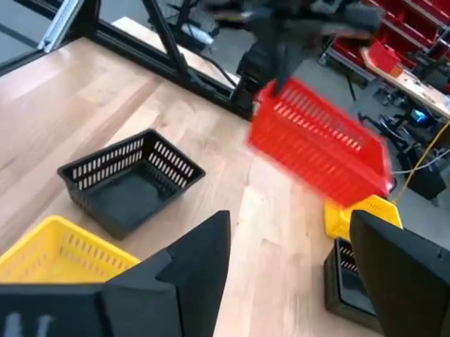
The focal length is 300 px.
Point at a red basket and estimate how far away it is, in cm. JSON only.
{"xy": [304, 134], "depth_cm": 26.6}
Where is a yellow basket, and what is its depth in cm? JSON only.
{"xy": [58, 256], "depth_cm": 31.5}
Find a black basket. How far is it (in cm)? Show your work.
Pixel: (129, 178)
Endpoints: (83, 208), (170, 144)
Size in the image = sqrt((170 - 83)**2 + (208 - 144)**2) = 108 px
True size ~ 14.7 cm
Distance from the camera = focal length * true size / size in the image = 300 * 14.7 / 108 = 40.8 cm
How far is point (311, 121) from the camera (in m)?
0.345
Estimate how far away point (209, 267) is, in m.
0.077
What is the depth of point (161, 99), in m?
0.601
